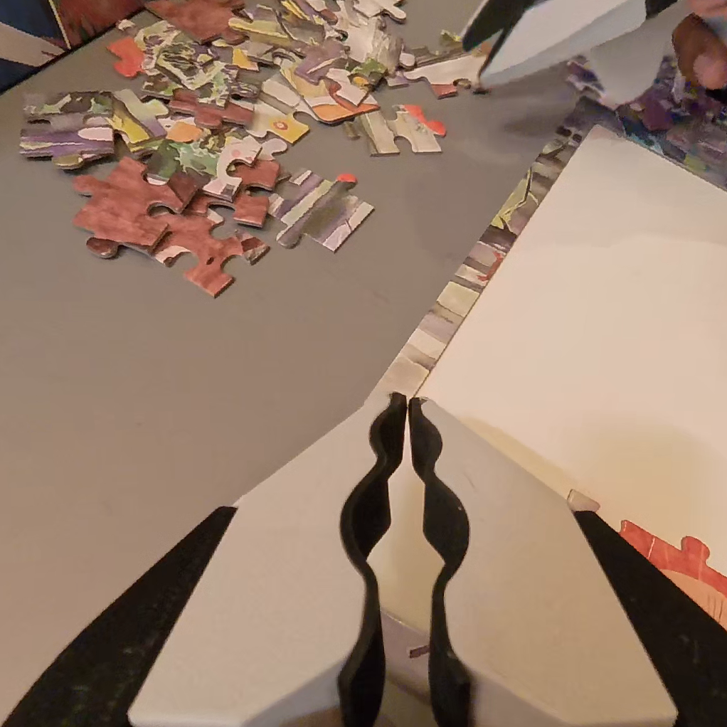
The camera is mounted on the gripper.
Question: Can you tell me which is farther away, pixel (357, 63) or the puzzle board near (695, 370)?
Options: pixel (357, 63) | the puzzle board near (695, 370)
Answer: pixel (357, 63)

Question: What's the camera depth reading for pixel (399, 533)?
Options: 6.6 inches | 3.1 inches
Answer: 6.6 inches

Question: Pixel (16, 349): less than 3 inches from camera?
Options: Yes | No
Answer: No

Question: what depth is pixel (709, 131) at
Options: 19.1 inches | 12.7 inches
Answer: 12.7 inches

